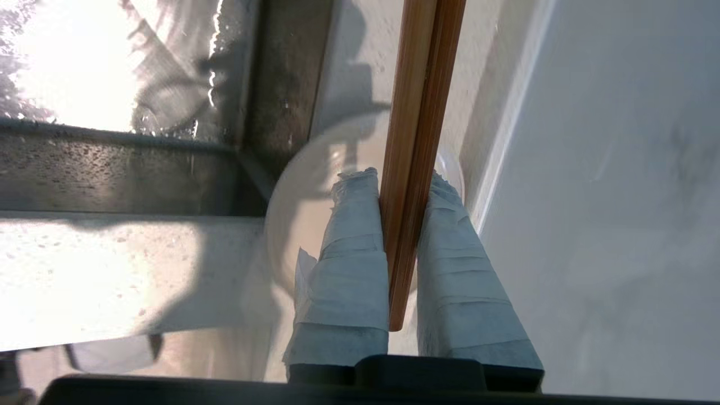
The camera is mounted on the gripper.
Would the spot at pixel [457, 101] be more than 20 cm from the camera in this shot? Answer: Yep
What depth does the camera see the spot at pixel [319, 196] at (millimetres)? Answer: Roughly 319 mm from the viewpoint.
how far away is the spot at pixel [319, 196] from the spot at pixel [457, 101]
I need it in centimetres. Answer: Roughly 16.8 cm in a straight line.
